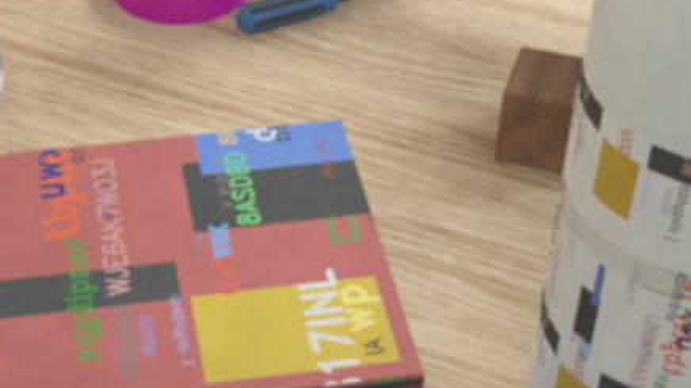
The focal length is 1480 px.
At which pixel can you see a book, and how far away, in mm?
[91,300], 552 mm

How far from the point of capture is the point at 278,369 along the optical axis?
52.8 centimetres

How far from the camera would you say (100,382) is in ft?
1.706

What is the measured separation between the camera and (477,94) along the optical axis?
69.1cm

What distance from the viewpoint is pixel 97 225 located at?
0.585 m

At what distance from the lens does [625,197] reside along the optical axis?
0.429 meters

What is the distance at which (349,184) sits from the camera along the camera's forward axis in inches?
23.99

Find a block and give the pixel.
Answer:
(538,110)

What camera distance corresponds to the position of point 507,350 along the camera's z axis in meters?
0.565
